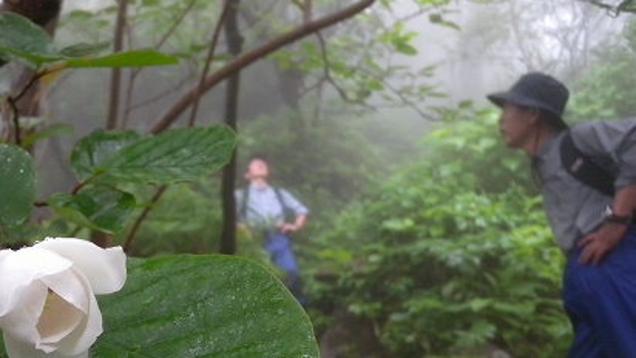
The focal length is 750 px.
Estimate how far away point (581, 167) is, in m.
2.845
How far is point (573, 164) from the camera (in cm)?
287.8
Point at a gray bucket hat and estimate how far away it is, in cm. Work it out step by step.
Position in the image: (536, 94)
Edges: (488, 94), (567, 99)
Apparent span = √((567 − 488)² + (99 − 94)²) = 79 px
Physical span ≈ 32.3 cm
Distance from the camera = focal length × physical span ÷ apparent span = 750 × 32.3 ÷ 79 = 306.6 cm
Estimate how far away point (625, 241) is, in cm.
270.9
